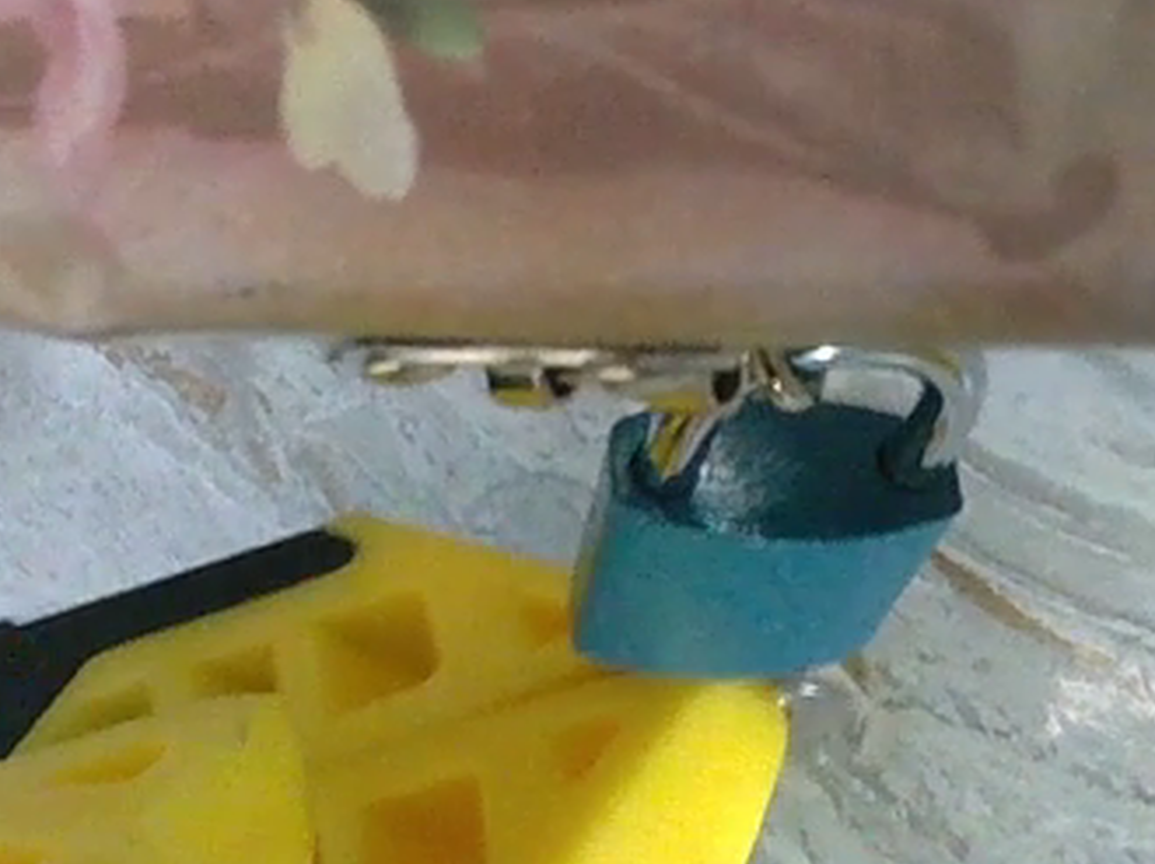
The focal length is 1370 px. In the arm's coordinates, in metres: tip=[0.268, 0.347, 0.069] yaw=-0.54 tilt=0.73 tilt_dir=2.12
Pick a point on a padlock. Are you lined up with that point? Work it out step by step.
Padlock: at (764, 571)
Going straight down, the gripper lands at: (1074, 546)
Error right in the image ~ -0.003 m
Error up in the image ~ 0.011 m
Image right, in the arm's axes = (cos(yaw), sin(yaw)) = (cos(-0.54), sin(-0.54)) = (0.858, -0.514)
Image up, in the arm's axes = (-sin(yaw), cos(yaw)) = (0.514, 0.858)
Move = error right * image right + error up * image up = -0.003 * (0.858, -0.514) + 0.011 * (0.514, 0.858) = (0.003, 0.011) m
New position = tip + move = (0.268, 0.347) + (0.003, 0.011) = (0.271, 0.358) m
Distance to move = sqrt(0.003**2 + 0.011**2) = 0.011 m
Lined up (within 0.02 m)? 0.011 < 0.02, so yes
